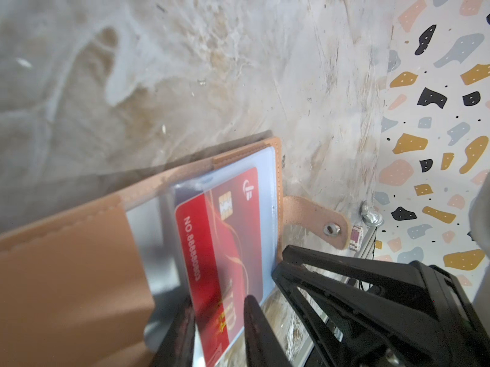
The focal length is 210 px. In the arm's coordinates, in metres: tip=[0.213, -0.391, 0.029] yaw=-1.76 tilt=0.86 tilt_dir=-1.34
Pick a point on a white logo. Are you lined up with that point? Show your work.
White logo: at (248, 189)
Going straight down, the gripper lands at: (217, 305)
Offset right in the picture ≈ 0.020 m
Offset up in the picture ≈ 0.050 m
Picture right, in the arm's axes = (cos(yaw), sin(yaw)) = (cos(-1.76), sin(-1.76)) = (-0.188, -0.982)
Picture up, in the arm's axes = (-sin(yaw), cos(yaw)) = (0.982, -0.188)
Move = offset right × picture right + offset up × picture up = 0.020 × (-0.188, -0.982) + 0.050 × (0.982, -0.188) = (0.045, -0.029) m
New position = tip + move = (0.213, -0.391) + (0.045, -0.029) = (0.258, -0.420) m
Length of the move = √(0.045² + (-0.029)²) = 0.054 m
Lined up (within 0.02 m)? 0.054 ≥ 0.02, so no
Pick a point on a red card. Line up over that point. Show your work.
Red card: at (218, 218)
Going straight down, the gripper lands at: (217, 305)
Offset right in the picture ≈ -0.001 m
Offset up in the picture ≈ 0.039 m
Picture right, in the arm's axes = (cos(yaw), sin(yaw)) = (cos(-1.76), sin(-1.76)) = (-0.188, -0.982)
Picture up, in the arm's axes = (-sin(yaw), cos(yaw)) = (0.982, -0.188)
Move = offset right × picture right + offset up × picture up = -0.001 × (-0.188, -0.982) + 0.039 × (0.982, -0.188) = (0.038, -0.006) m
New position = tip + move = (0.213, -0.391) + (0.038, -0.006) = (0.251, -0.397) m
Length of the move = √(0.038² + (-0.006)²) = 0.038 m
Lined up before moving (within 0.02 m)? 0.038 ≥ 0.02, so no
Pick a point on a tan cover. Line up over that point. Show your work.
Tan cover: at (18, 301)
Going straight down, the gripper lands at: (217, 305)
Offset right in the picture ≈ -0.063 m
Offset up in the picture ≈ 0.033 m
Picture right, in the arm's axes = (cos(yaw), sin(yaw)) = (cos(-1.76), sin(-1.76)) = (-0.188, -0.982)
Picture up, in the arm's axes = (-sin(yaw), cos(yaw)) = (0.982, -0.188)
Move = offset right × picture right + offset up × picture up = -0.063 × (-0.188, -0.982) + 0.033 × (0.982, -0.188) = (0.044, 0.056) m
New position = tip + move = (0.213, -0.391) + (0.044, 0.056) = (0.257, -0.335) m
Length of the move = √(0.044² + 0.056²) = 0.071 m
Lined up before moving (within 0.02 m)? 0.071 ≥ 0.02, so no
